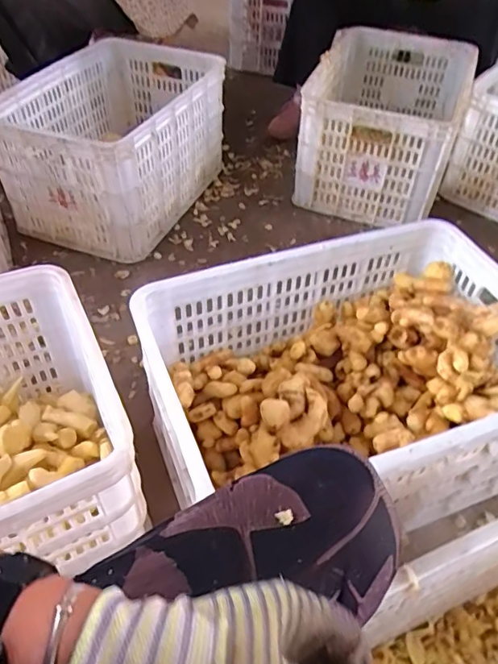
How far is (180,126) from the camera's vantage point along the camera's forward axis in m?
1.164

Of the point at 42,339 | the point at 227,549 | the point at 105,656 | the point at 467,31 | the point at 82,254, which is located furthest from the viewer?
the point at 467,31

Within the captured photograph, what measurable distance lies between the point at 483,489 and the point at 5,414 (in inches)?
29.46

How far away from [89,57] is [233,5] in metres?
0.761

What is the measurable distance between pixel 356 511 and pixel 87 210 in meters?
0.948

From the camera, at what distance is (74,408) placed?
0.846 metres

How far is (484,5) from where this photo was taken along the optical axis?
142.4 centimetres

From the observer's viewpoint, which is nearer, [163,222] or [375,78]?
[163,222]

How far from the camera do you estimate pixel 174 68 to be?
4.900 feet

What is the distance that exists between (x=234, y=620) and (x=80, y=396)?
0.676m

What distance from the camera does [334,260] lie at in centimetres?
82.1

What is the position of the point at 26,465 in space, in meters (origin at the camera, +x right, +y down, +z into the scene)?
(-0.305, 0.183, 0.720)

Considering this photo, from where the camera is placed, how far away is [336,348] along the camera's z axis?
0.848 meters

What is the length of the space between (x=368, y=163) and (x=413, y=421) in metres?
0.701

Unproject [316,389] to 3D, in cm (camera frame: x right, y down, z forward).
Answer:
(9.9, 8.4, 77.0)

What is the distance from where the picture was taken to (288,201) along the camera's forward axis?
1365mm

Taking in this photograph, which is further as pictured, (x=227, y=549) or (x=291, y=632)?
(x=227, y=549)

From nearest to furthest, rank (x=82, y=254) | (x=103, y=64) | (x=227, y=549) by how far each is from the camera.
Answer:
(x=227, y=549)
(x=82, y=254)
(x=103, y=64)

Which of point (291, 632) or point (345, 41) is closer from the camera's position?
point (291, 632)

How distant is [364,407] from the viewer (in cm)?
78.5

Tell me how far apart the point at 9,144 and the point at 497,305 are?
971 millimetres

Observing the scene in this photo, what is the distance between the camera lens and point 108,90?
4.564 feet

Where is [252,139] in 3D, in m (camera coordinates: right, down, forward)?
(0.011, -0.590, 1.613)
